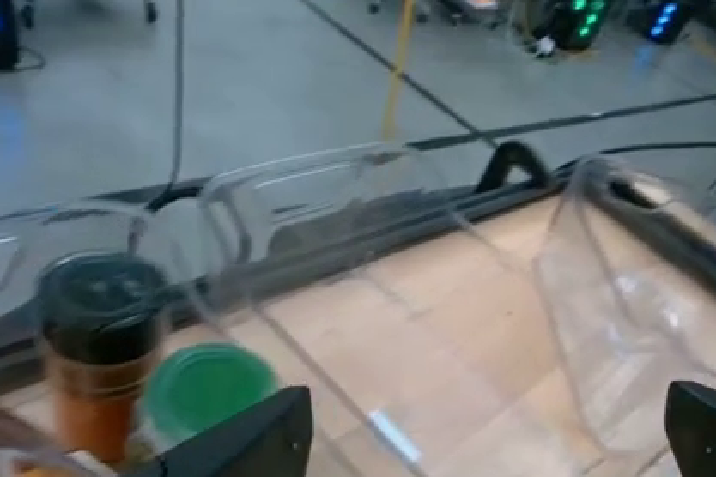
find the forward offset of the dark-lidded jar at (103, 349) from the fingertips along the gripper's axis Roughly 8.7 centimetres.
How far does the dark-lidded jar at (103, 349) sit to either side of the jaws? Left 13.1 centimetres.
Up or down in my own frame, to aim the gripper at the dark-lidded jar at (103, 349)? Down.
